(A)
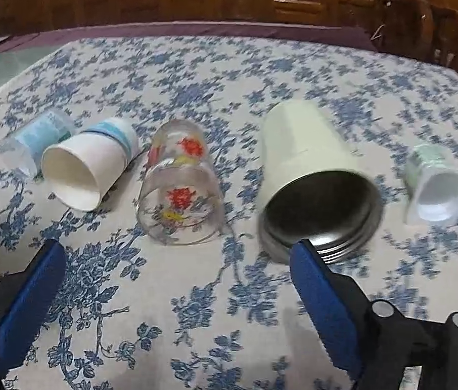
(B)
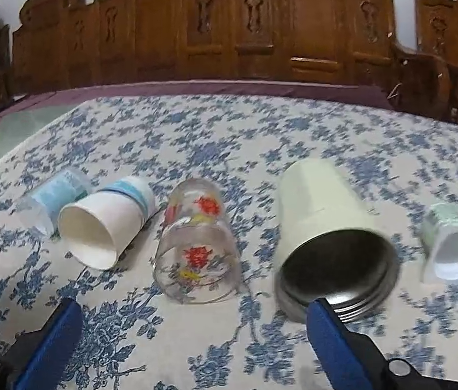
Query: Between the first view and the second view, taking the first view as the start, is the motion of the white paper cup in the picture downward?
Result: yes
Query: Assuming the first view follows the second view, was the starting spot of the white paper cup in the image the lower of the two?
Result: yes
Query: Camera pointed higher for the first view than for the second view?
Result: no
